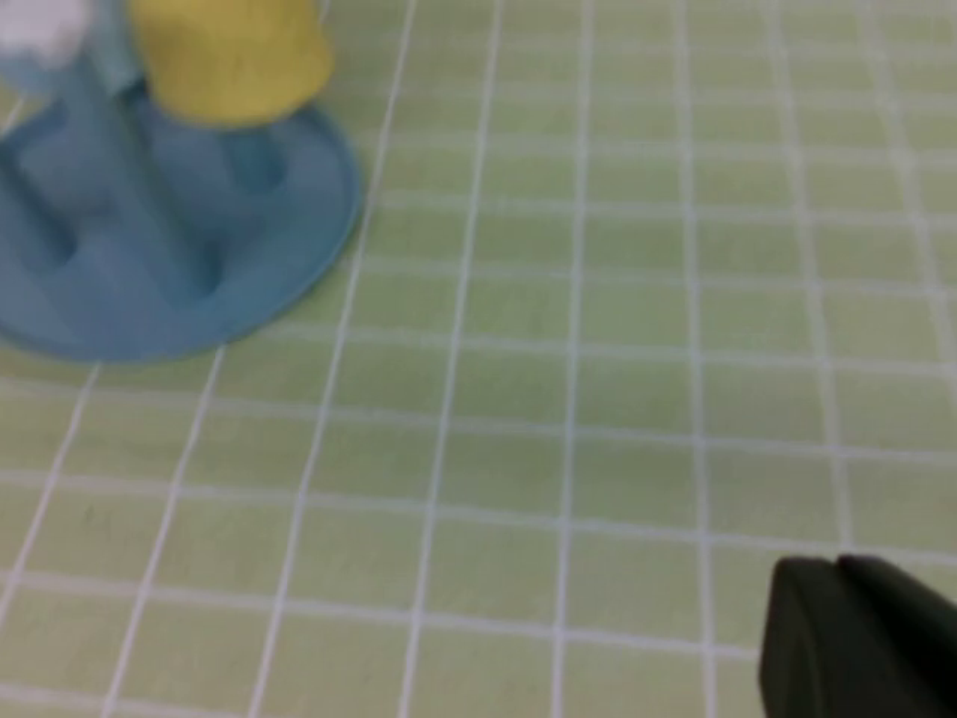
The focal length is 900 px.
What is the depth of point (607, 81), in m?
0.495
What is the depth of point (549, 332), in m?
0.401
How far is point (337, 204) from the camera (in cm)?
44.4
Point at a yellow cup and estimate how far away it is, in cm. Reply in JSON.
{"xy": [231, 63], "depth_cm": 36.4}
